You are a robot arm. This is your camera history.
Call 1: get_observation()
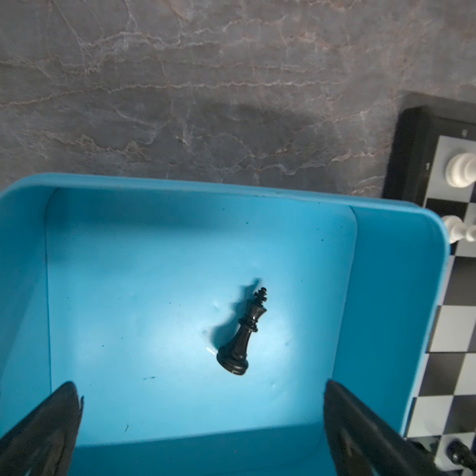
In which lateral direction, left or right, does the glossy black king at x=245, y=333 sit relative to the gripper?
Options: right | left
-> right
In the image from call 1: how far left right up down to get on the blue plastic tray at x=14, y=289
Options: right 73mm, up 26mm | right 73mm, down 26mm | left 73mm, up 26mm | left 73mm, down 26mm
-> left 73mm, up 26mm
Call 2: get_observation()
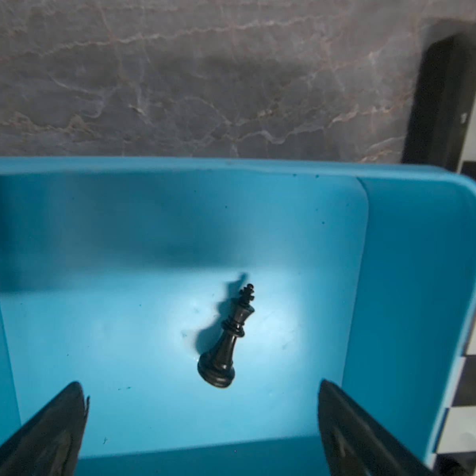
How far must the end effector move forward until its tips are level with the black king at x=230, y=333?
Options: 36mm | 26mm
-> 36mm
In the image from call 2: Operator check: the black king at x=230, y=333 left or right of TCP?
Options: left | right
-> right
